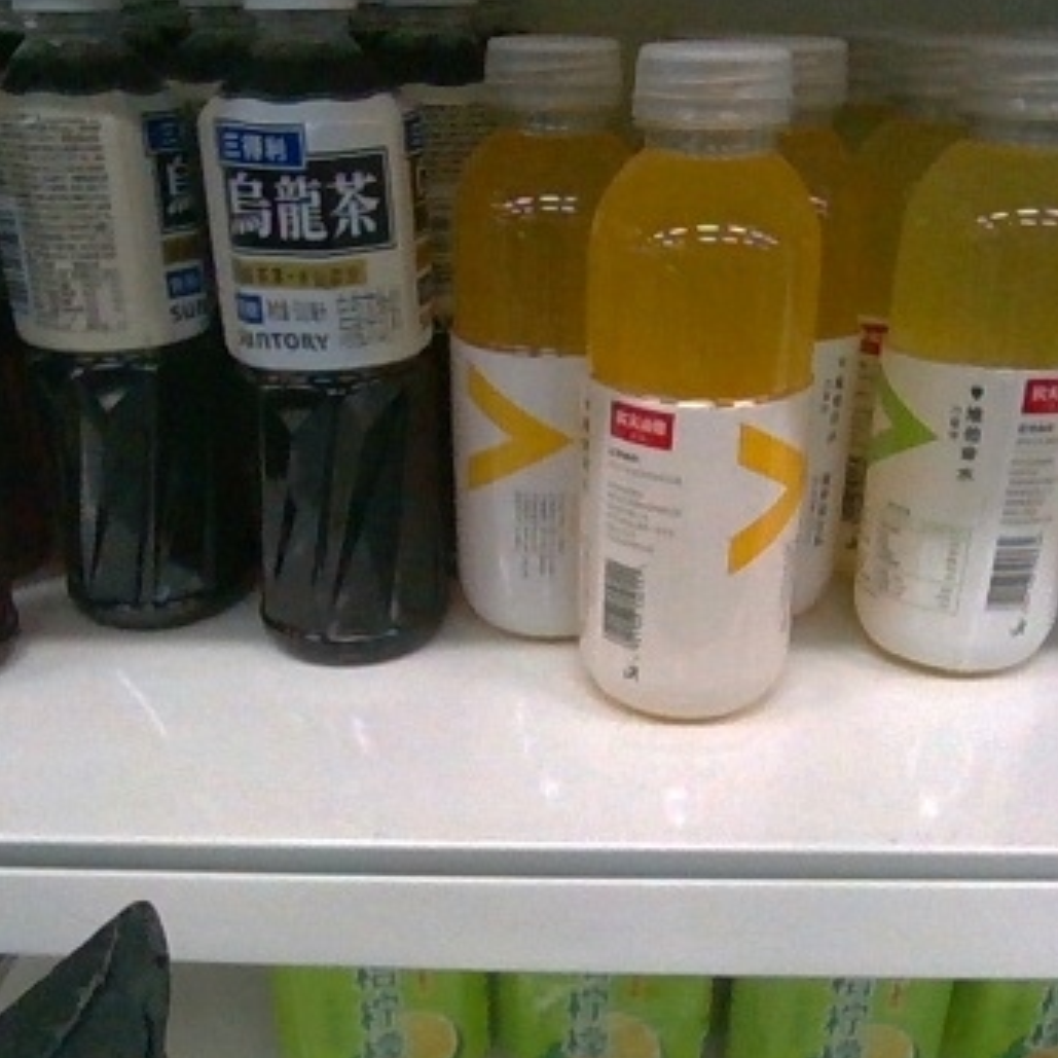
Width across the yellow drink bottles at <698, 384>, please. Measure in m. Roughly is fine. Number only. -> 0.06
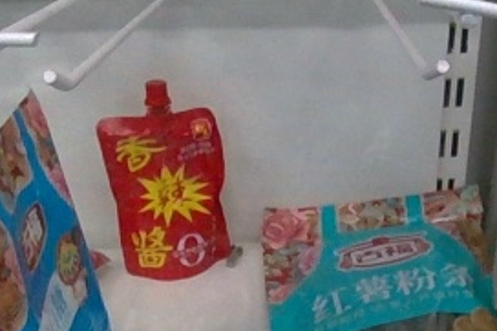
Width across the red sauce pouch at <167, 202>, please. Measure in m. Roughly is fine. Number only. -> 0.10
